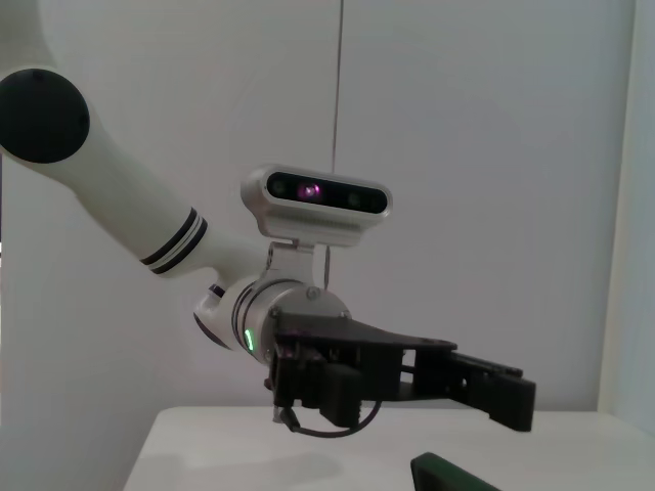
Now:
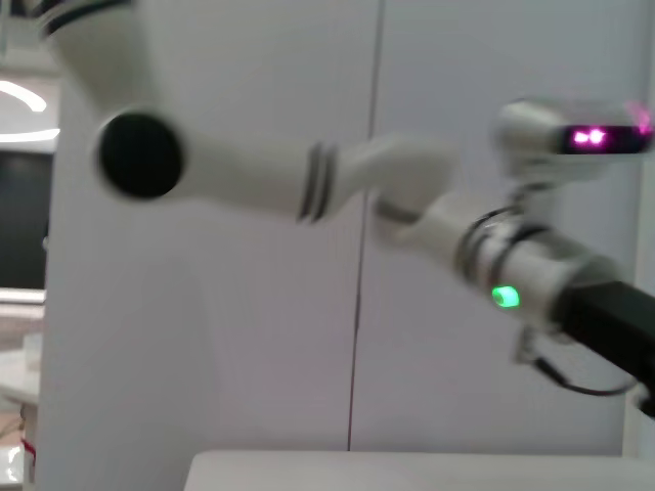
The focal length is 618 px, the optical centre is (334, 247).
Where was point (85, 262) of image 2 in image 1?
[37, 224]
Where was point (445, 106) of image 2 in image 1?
[417, 55]
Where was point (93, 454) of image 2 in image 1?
[55, 419]
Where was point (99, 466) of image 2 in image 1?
[62, 432]
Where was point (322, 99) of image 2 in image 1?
[285, 48]
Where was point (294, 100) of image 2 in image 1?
[254, 50]
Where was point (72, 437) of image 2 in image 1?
[32, 402]
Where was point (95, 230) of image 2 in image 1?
[47, 191]
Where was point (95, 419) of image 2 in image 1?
[56, 385]
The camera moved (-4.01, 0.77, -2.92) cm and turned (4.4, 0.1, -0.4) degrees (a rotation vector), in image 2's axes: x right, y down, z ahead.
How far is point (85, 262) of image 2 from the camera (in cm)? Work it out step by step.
In image 1: (37, 224)
Lens distortion: small
Corrected for the turn = (37, 224) rotated by (-4.4, -0.1, 0.4) degrees = (36, 269)
Disparity in x = 36 - 85 = -49 px
Pixels from centre = 36 - 334 = -298 px
Depth = (focal length * move right - pixels from centre * move ahead) / disparity = (618 * (-4.01) - (-298) * (-2.92)) / (-49) = (-2478.18 - 870.16) / (-49) = -3348.34 / (-49) = 68.3 cm
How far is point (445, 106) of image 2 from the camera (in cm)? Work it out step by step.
In image 1: (417, 55)
Lens distortion: small
Corrected for the turn = (417, 55) rotated by (-4.4, -0.1, 0.4) degrees = (415, 107)
Disparity in x = 415 - 445 = -30 px
Pixels from centre = 415 - 334 = 81 px
Depth = (focal length * move right - pixels from centre * move ahead) / disparity = (618 * (-4.01) - 81 * (-2.92)) / (-30) = (-2478.18 - (-236.52)) / (-30) = -2241.66 / (-30) = 74.7 cm
